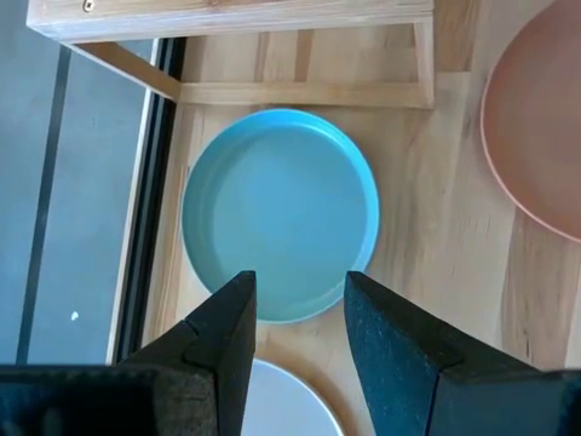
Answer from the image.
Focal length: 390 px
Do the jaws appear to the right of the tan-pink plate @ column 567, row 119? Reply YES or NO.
NO

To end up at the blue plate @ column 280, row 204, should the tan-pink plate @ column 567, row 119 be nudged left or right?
Left

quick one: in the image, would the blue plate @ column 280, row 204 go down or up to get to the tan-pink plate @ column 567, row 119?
Up

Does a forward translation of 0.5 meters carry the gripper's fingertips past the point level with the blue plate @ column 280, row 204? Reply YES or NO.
YES

